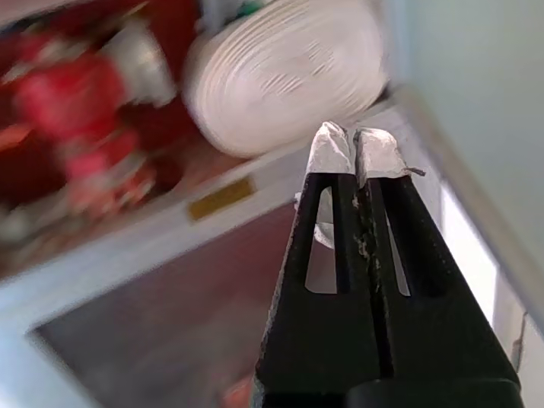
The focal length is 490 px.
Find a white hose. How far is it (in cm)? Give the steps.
Location: (287, 71)
Edge pixels: (198, 124), (379, 20)
Size in the image = sqrt((379 - 198)**2 + (124 - 20)**2) = 209 px
True size ~ 26.0 cm
Distance from the camera = focal length * true size / size in the image = 490 * 26.0 / 209 = 61.0 cm
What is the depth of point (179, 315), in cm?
69.6
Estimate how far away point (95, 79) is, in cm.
52.0
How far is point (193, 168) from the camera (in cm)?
65.4
